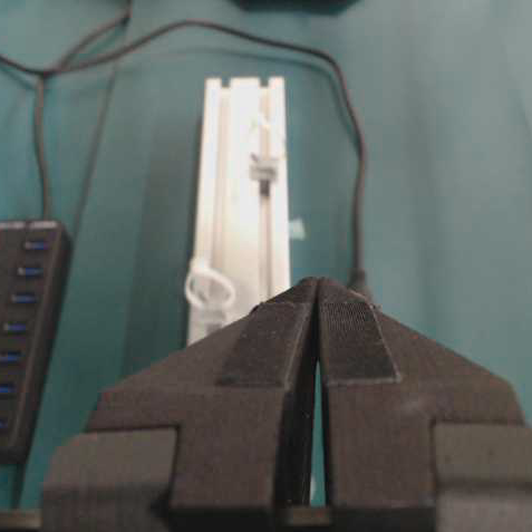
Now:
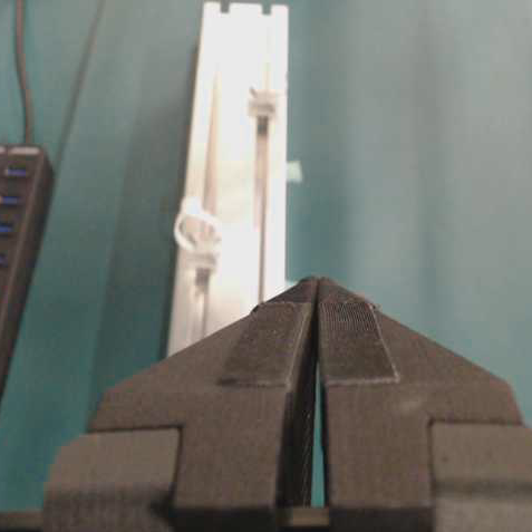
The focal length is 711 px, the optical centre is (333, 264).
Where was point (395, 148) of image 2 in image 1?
[392, 203]
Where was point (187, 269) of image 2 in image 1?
[199, 326]
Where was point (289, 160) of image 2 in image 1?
[291, 218]
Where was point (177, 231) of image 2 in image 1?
[188, 289]
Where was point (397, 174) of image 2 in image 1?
[395, 227]
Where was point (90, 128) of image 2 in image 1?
[104, 201]
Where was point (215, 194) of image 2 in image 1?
[223, 255]
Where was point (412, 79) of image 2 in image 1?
[404, 138]
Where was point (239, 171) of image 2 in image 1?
[244, 232]
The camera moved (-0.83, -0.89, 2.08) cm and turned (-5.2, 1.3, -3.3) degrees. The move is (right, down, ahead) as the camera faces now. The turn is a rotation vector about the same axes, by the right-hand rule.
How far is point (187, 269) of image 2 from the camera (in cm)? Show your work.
Match in image 1: (199, 326)
Lens distortion: small
Without the rotation = (199, 326) rotated by (5.2, -1.3, 3.3) degrees = (181, 253)
Parallax in y = 253 - 269 = -16 px
Pixels from centre = 253 - 264 = -11 px
Depth = (focal length * move down - pixels from centre * move ahead) / parallax = (711 * (-0.89) - (-11) * 2.08) / (-16) = (-632.79 - (-22.88)) / (-16) = -609.91 / (-16) = 38.1 cm
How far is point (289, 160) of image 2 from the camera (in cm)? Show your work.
Match in image 1: (291, 218)
Lens distortion: small
Without the rotation = (291, 218) rotated by (5.2, -1.3, 3.3) degrees = (279, 150)
Parallax in x = 279 - 289 = -10 px
Pixels from centre = 279 - 333 = -54 px
Depth = (focal length * move right - pixels from centre * move ahead) / parallax = (711 * (-0.83) - (-54) * 2.08) / (-10) = (-590.13 - (-112.32)) / (-10) = -477.81 / (-10) = 47.8 cm
